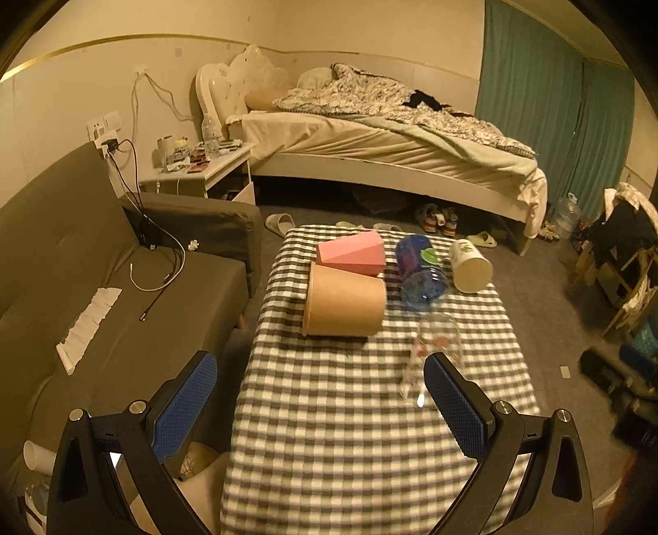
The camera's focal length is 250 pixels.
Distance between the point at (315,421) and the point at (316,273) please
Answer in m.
0.161 meters
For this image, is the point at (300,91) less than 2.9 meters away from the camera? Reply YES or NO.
YES
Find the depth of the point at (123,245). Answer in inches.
27.4 inches
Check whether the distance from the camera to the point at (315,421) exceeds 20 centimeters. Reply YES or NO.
YES
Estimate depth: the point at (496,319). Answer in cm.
33.9 centimeters
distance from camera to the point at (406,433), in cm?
23.0 centimeters
